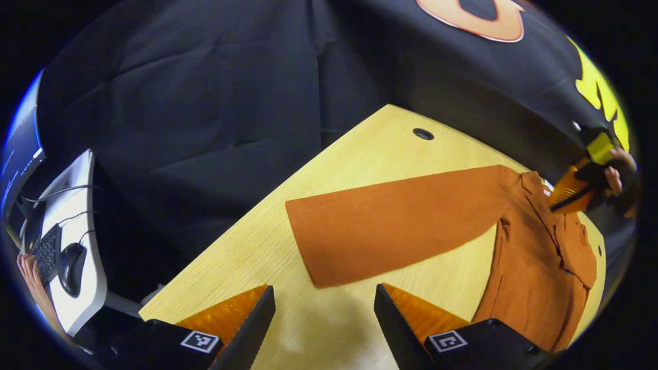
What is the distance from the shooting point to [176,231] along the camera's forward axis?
27.31 inches

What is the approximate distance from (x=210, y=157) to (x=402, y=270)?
0.605m

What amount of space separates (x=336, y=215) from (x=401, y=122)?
376 mm

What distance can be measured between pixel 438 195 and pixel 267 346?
308 millimetres

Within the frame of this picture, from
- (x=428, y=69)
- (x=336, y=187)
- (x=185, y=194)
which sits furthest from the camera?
(x=185, y=194)

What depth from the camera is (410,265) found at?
205 mm

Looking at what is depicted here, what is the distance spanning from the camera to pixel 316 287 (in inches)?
7.06

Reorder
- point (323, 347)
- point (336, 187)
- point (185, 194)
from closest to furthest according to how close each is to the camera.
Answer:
point (323, 347), point (336, 187), point (185, 194)

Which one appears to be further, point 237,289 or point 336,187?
point 336,187

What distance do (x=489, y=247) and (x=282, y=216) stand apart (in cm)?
28.7

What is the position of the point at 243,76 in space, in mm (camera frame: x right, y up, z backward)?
(-218, 326, -461)

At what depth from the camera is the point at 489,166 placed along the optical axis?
38.4cm

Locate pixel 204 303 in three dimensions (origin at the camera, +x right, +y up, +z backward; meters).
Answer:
(-0.118, -0.124, -0.148)

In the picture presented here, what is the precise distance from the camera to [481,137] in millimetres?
475

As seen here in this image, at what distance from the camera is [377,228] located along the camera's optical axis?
0.240 meters

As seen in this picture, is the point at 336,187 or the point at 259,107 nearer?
the point at 336,187

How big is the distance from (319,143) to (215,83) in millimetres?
394

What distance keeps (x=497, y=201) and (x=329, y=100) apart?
0.530 m

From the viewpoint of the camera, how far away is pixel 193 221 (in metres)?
0.707

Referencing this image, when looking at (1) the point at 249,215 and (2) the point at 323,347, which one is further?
(1) the point at 249,215

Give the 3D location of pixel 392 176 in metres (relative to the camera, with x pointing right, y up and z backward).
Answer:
(0.098, 0.016, -0.324)

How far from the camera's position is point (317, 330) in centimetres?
14.6

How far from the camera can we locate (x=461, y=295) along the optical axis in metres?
0.175
